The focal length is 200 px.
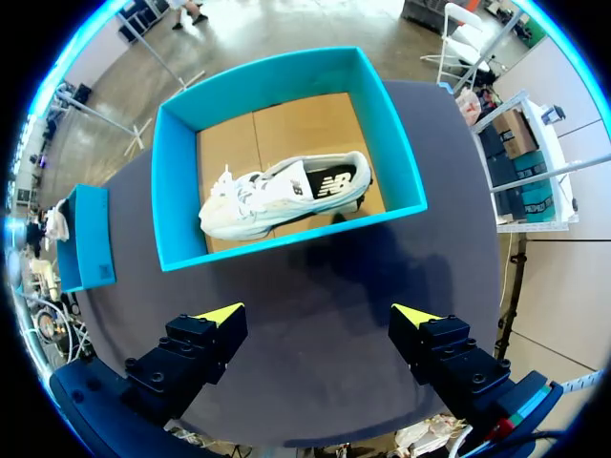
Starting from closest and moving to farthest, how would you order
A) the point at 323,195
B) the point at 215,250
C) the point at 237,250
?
1. the point at 237,250
2. the point at 323,195
3. the point at 215,250

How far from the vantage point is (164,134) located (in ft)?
0.80

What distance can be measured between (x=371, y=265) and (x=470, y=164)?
352 millimetres

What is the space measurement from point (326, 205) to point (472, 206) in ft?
1.17

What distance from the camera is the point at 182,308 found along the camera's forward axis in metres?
0.36

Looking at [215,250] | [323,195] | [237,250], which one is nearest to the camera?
[237,250]

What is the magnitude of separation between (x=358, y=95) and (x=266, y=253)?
348 mm

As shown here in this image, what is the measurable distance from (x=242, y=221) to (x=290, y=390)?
0.39m

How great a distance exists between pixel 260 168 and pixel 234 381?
0.49m

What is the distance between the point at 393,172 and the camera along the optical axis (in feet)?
0.92

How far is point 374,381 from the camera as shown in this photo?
36.1 cm

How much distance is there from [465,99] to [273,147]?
153.0cm

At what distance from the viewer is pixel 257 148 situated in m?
0.36

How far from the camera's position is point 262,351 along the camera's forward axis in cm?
36.1

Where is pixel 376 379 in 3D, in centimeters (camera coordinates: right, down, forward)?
(13.3, 33.2, 36.1)

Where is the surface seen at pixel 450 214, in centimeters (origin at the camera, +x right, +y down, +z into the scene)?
(28.0, -4.4, 36.3)

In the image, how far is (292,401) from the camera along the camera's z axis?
0.36 meters

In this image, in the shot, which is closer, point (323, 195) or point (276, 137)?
point (323, 195)

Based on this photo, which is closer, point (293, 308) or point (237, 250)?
point (237, 250)

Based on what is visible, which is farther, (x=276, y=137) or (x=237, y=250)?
(x=276, y=137)

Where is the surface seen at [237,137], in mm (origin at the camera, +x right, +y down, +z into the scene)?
(-169, -201, 357)

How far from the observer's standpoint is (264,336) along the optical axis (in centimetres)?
36.1

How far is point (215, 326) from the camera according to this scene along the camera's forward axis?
3.00 inches
